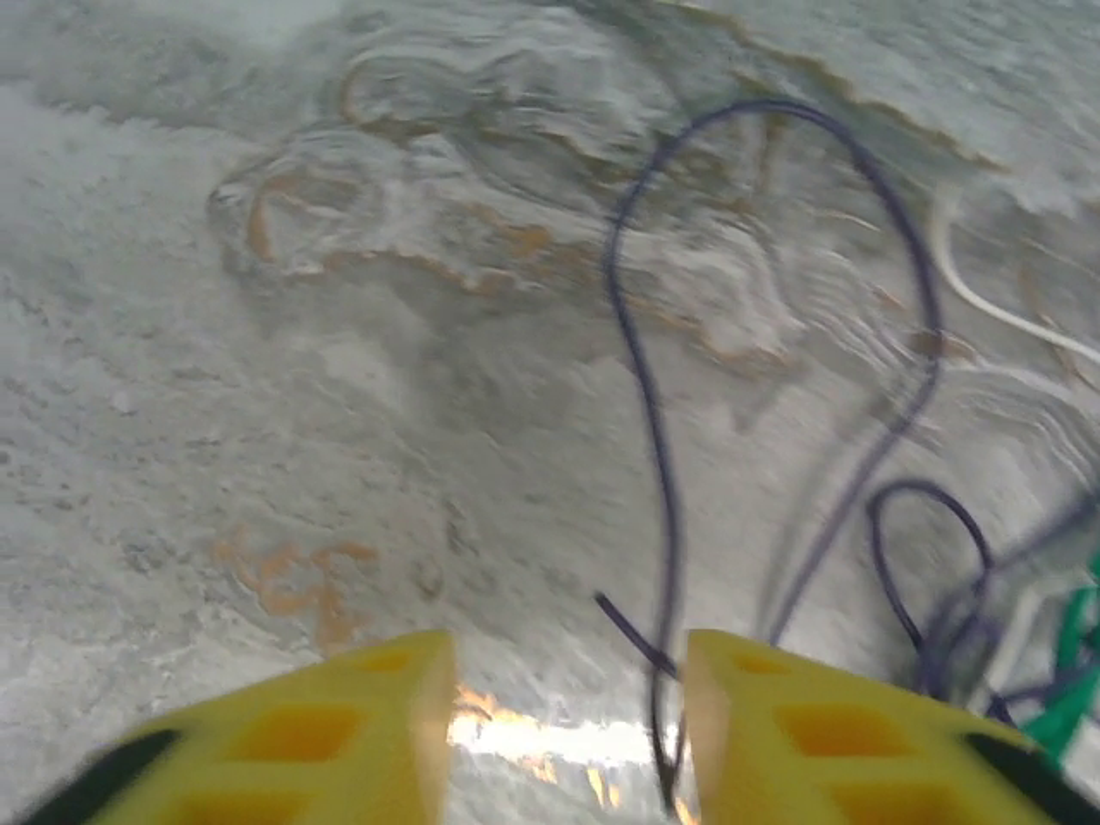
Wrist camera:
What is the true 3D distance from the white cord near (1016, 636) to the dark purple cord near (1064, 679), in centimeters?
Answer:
1.2 cm
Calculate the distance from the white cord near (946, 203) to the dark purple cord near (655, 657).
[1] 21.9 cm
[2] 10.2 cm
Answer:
[2]
